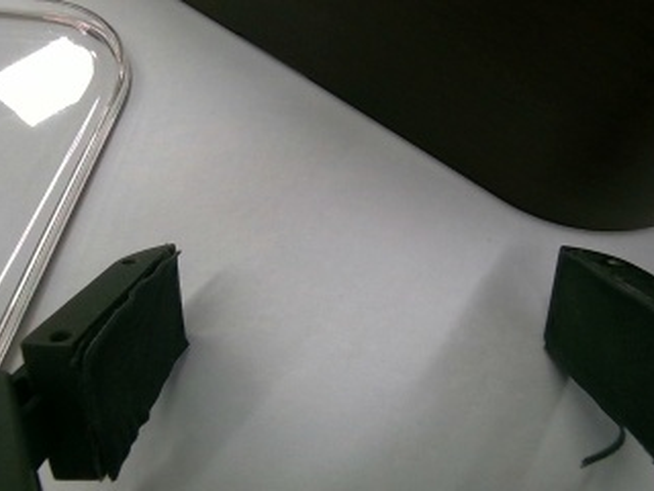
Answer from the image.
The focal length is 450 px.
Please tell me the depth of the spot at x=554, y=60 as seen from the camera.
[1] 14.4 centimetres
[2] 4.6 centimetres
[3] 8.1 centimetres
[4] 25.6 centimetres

3

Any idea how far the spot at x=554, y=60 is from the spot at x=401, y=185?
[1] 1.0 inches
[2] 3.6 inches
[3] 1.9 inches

3

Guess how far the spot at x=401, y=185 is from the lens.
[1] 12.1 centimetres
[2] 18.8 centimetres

1

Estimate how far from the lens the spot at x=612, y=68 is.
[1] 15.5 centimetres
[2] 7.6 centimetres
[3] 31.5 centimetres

2

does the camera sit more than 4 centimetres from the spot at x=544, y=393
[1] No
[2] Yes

2

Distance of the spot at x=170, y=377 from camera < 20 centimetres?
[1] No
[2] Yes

2

